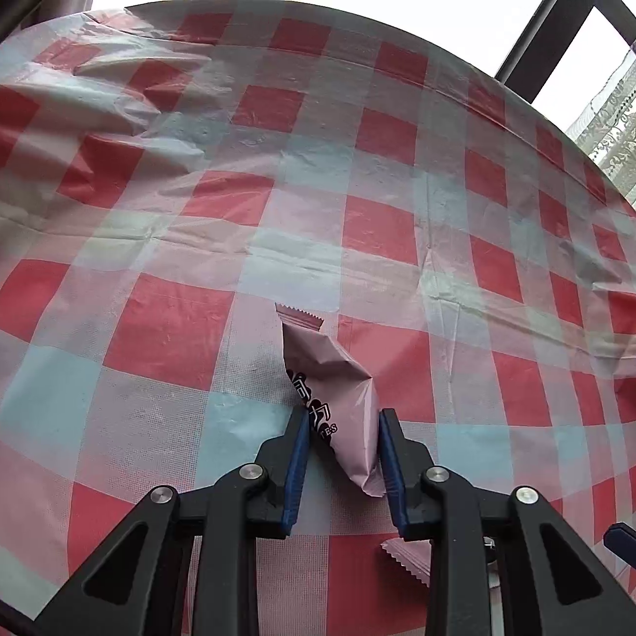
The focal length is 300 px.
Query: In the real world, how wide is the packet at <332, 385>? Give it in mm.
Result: Around 28 mm
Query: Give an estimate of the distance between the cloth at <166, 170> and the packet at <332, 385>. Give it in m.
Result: Around 0.205 m
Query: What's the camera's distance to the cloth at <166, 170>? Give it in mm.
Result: Around 177 mm
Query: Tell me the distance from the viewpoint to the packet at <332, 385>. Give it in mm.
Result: Around 119 mm
